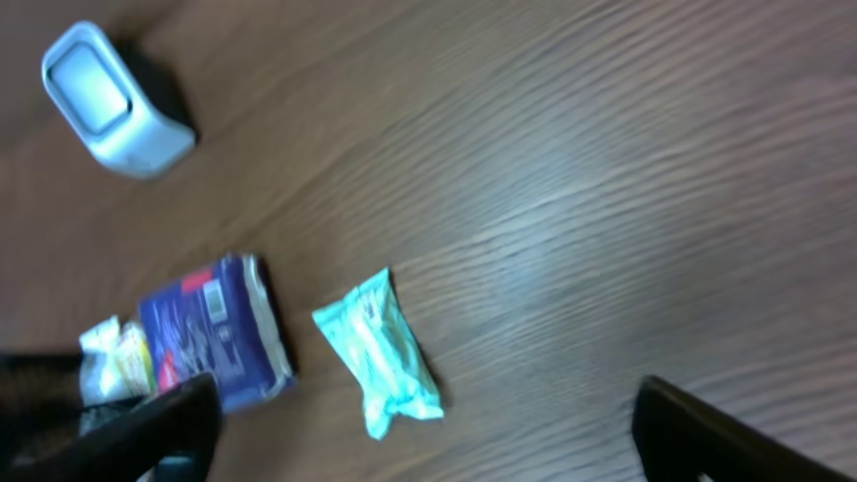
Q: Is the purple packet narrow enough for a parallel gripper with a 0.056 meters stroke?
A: no
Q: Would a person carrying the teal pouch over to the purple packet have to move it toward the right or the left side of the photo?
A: left
